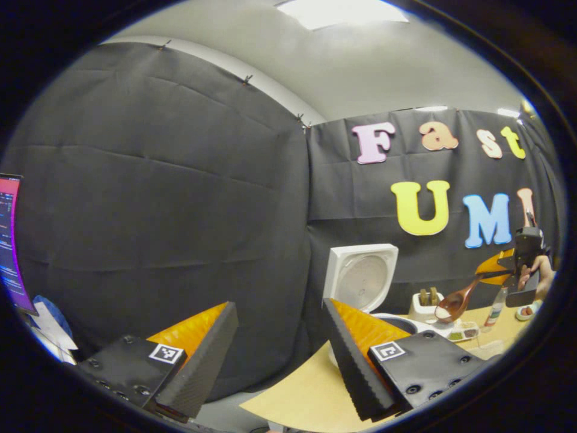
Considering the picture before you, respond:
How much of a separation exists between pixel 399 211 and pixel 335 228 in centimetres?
40.4

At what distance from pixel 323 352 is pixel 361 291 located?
306 mm

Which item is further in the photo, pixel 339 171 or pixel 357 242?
pixel 339 171

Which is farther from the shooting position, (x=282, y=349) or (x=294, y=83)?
(x=294, y=83)

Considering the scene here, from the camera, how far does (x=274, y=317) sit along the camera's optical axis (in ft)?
3.213

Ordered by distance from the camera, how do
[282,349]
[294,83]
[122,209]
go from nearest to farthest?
[122,209]
[282,349]
[294,83]

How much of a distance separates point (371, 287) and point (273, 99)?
1437 millimetres

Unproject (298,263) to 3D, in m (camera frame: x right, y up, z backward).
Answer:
(0.066, -0.339, -1.198)

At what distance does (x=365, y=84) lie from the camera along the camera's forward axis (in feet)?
6.568

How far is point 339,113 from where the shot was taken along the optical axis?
9.549ft

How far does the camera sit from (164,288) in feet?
1.788

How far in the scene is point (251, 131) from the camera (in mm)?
975

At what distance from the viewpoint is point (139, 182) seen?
1.633 ft

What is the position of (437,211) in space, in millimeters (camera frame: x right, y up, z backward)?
(823, 36, -826)

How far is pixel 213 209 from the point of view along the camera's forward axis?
0.762 metres

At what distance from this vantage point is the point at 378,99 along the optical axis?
2287 millimetres

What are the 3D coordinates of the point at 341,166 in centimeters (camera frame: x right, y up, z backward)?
(35.6, 37.7, -121.9)

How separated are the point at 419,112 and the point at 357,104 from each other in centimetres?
205.3

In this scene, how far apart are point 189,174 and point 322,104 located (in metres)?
2.994

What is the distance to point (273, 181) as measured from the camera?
109.5 centimetres

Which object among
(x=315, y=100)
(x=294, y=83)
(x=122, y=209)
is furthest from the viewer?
(x=315, y=100)

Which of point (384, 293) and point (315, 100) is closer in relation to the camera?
point (384, 293)

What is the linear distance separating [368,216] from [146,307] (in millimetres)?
1178
